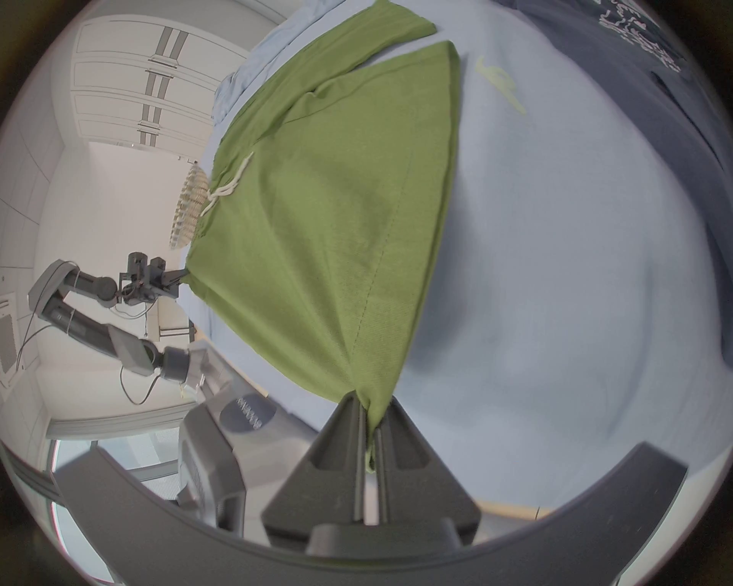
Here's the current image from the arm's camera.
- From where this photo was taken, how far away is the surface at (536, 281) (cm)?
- 7.3 cm
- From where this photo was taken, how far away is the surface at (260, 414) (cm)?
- 21.4 cm
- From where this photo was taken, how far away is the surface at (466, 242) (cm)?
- 9.1 cm
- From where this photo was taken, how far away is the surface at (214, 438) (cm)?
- 16.8 cm
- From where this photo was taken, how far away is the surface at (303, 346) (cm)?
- 14.1 cm
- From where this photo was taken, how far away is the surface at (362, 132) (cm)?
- 12.2 cm
